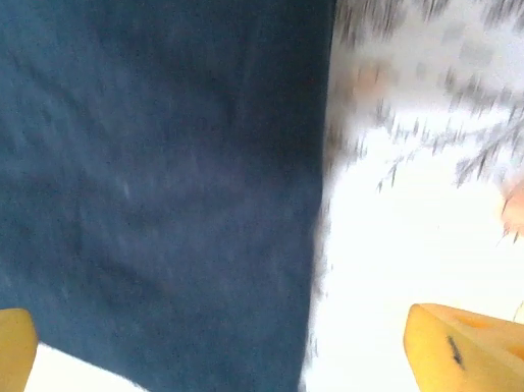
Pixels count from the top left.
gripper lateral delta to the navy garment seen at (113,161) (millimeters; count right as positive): -47
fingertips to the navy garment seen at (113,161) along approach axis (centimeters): 10
